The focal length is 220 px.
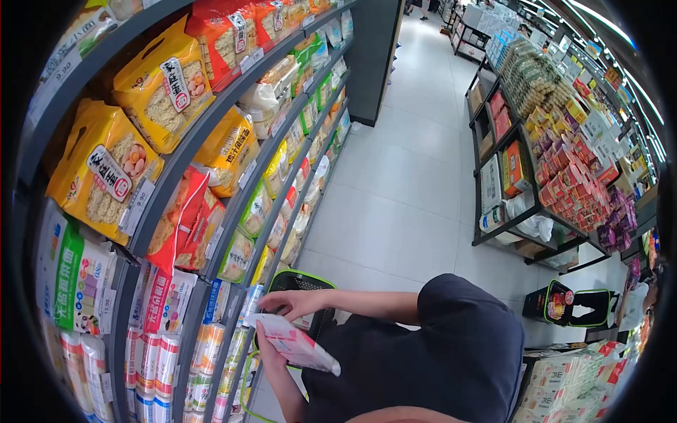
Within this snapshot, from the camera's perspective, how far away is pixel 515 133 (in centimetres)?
128.9

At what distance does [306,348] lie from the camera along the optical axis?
33.7 centimetres

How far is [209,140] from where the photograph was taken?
1.607 ft

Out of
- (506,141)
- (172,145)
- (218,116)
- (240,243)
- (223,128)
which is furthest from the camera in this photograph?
(506,141)

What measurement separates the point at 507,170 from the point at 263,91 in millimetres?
1798

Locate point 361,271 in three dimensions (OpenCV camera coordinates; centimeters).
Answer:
(13.8, 49.1, 167.4)

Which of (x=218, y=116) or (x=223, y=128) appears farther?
(x=223, y=128)

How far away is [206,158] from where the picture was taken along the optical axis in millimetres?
482

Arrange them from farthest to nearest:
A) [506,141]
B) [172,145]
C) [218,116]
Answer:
[506,141] > [218,116] > [172,145]

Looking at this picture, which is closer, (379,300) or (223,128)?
(379,300)

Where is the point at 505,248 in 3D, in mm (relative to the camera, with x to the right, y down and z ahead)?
(1497, 363, 1576)

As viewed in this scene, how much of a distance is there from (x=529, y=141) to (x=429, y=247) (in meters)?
1.290

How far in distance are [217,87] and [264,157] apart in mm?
326

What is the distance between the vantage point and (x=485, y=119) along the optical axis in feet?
6.624

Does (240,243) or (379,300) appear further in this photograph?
(240,243)

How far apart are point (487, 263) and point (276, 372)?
197.7 centimetres

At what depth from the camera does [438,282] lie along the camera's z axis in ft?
1.080

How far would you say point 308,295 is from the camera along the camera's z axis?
1.421 feet

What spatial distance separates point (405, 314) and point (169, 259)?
1.743 feet

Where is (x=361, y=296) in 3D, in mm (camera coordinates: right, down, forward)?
(36, 183, 426)

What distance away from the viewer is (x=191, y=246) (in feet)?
1.426

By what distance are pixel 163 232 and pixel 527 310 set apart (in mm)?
2633

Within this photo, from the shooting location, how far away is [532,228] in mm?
1092
